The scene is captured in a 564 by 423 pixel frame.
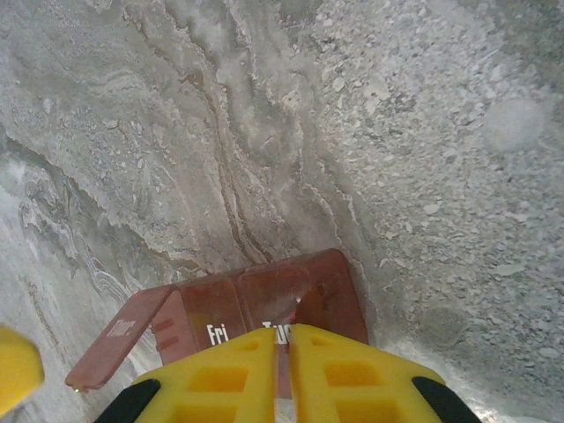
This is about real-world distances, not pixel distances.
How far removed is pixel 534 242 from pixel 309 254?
0.060 meters

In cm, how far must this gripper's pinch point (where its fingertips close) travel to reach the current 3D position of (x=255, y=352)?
2.0

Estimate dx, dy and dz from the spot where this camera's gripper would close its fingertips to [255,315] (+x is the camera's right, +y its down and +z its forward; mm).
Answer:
(-9, -5, 7)

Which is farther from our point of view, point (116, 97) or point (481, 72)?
point (116, 97)

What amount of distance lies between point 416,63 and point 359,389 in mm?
80

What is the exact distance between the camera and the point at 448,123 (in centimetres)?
8.7

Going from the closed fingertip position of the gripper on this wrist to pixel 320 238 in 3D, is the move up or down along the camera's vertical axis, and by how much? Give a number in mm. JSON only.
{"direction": "up", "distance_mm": 27}

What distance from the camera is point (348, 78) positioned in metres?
0.102

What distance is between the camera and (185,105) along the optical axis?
0.479 feet

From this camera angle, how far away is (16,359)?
11.8 cm

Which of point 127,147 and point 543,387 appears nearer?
point 543,387

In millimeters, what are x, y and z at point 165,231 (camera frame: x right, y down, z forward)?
(-56, 9, 164)

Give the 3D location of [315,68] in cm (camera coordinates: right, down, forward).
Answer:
(1.0, -4.5, 10.8)

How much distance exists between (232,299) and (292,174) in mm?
45

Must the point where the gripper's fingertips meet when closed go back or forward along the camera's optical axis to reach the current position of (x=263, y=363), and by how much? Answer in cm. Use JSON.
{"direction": "back", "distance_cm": 2.4}

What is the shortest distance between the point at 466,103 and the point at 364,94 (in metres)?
0.028

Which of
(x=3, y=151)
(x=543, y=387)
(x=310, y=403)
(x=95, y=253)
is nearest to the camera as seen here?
(x=310, y=403)

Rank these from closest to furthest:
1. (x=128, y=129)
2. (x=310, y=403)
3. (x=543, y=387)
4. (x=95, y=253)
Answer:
(x=310, y=403), (x=543, y=387), (x=128, y=129), (x=95, y=253)

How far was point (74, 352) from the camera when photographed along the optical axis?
24.2cm

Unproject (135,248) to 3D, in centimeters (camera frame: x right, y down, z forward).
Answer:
(-7.8, 1.9, 18.1)

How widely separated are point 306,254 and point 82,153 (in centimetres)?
16.4

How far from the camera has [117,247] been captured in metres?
0.191

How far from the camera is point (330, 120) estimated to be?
0.351 ft

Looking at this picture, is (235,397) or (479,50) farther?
(479,50)

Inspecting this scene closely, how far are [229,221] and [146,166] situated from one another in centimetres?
6.0

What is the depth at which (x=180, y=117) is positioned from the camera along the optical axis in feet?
0.489

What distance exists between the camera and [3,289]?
329mm
